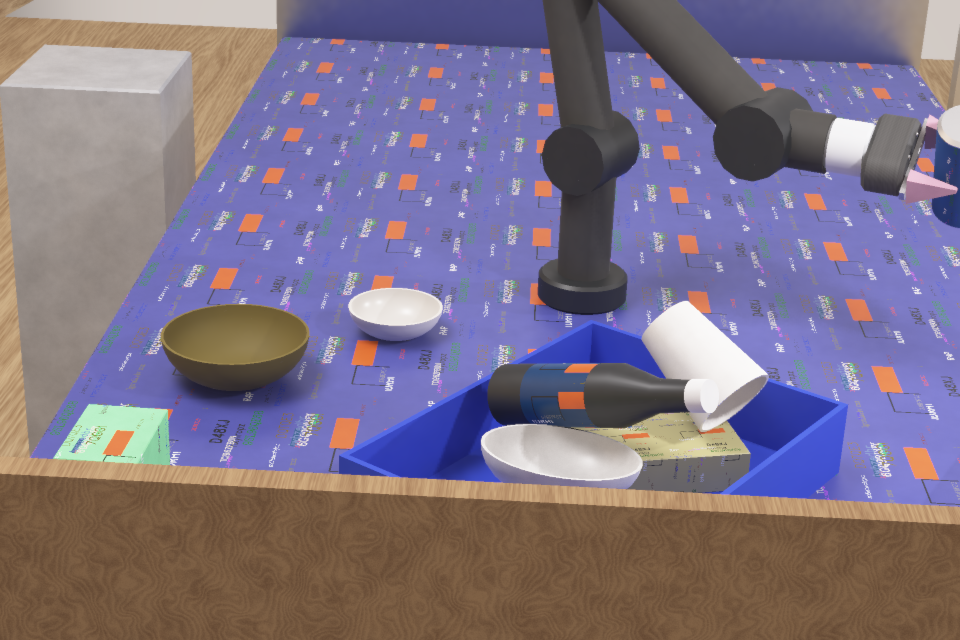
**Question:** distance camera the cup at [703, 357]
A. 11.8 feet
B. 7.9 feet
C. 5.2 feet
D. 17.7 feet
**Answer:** C

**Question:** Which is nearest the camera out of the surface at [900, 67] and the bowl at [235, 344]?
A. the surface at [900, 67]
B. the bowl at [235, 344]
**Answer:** B

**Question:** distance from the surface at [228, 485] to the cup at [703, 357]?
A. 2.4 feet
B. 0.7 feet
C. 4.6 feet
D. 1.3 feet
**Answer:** A

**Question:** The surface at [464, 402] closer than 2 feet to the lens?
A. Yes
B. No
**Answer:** B

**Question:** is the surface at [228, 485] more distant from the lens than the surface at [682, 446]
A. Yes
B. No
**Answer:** B

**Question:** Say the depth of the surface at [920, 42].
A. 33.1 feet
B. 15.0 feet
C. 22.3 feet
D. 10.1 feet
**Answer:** D

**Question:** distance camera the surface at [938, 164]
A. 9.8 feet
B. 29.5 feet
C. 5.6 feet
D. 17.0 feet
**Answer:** C

